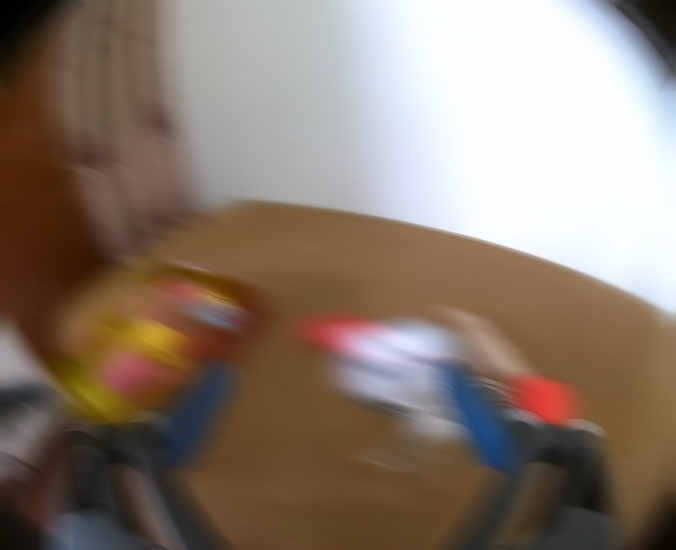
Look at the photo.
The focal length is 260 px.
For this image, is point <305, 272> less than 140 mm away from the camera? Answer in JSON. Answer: {"value": false}
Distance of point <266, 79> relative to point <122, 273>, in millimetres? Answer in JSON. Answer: {"value_mm": 524}
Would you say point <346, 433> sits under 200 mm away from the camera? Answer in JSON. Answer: {"value": true}
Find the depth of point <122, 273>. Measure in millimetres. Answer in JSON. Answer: {"value_mm": 373}
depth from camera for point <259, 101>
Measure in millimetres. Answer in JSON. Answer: {"value_mm": 493}
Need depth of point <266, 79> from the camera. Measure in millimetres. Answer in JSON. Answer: {"value_mm": 445}
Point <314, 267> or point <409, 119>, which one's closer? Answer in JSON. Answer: {"value": "point <314, 267>"}
